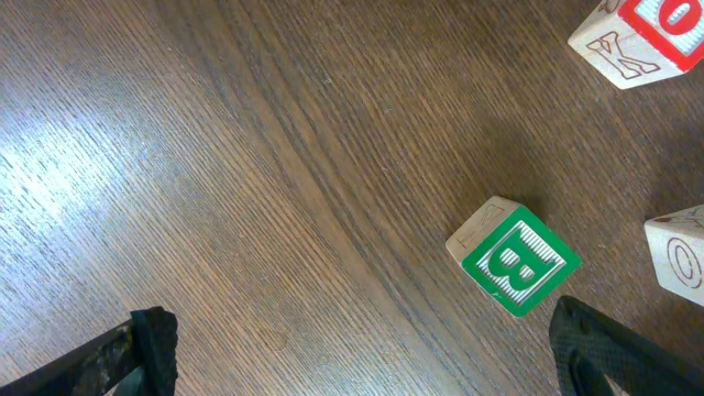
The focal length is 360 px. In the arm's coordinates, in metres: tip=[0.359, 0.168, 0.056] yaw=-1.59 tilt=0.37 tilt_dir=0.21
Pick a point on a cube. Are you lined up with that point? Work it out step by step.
Cube: pixel (509, 252)
Going straight down, the gripper lands at: (367, 246)
Gap right in the picture ≈ 0.064 m
Gap up in the picture ≈ 0.005 m
Picture right, in the arm's axes = (cos(yaw), sin(yaw)) = (cos(-1.59), sin(-1.59)) = (-0.019, -1.000)
Picture up, in the arm's axes = (-sin(yaw), cos(yaw)) = (1.000, -0.019)
Move = gap right × picture right + gap up × picture up = 0.064 × (-0.019, -1.000) + 0.005 × (1.000, -0.019) = (0.004, -0.064) m
New position = tip + move = (0.359, 0.168) + (0.004, -0.064) = (0.363, 0.104) m
Length of the move = √(0.004² + (-0.064)²) = 0.064 m
Lined up (within 0.02 m)? 0.064 ≥ 0.02, so no
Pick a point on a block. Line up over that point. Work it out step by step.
Block: pixel (639, 37)
Going straight down, the gripper lands at: (367, 246)
Gap right in the picture ≈ 0.111 m
Gap up in the picture ≈ 0.096 m
Picture right, in the arm's axes = (cos(yaw), sin(yaw)) = (cos(-1.59), sin(-1.59)) = (-0.019, -1.000)
Picture up, in the arm's axes = (-sin(yaw), cos(yaw)) = (1.000, -0.019)
Move = gap right × picture right + gap up × picture up = 0.111 × (-0.019, -1.000) + 0.096 × (1.000, -0.019) = (0.094, -0.113) m
New position = tip + move = (0.359, 0.168) + (0.094, -0.113) = (0.453, 0.055) m
Length of the move = √(0.094² + (-0.113)²) = 0.147 m
Lined up before moving (within 0.02 m)? 0.147 ≥ 0.02, so no
